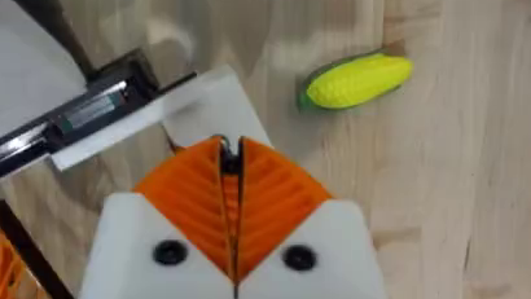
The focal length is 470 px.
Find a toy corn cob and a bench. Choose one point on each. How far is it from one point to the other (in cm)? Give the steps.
Toy corn cob: at (358, 80), depth: about 35.9 cm
Bench: at (529, 193), depth: about 41.5 cm
Offset in the image plane: about 19.0 cm
Depth offset = 41.5 - 35.9 = 5.6 cm
Distance = sqrt(offset in the image plane^2 + depth offset^2) = sqrt(19.0^2 + 5.6^2) = 19.8 cm
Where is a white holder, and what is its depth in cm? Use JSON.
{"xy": [205, 102], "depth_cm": 21.0}
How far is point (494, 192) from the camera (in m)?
0.414
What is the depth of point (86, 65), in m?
0.211
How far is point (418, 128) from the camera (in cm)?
39.8
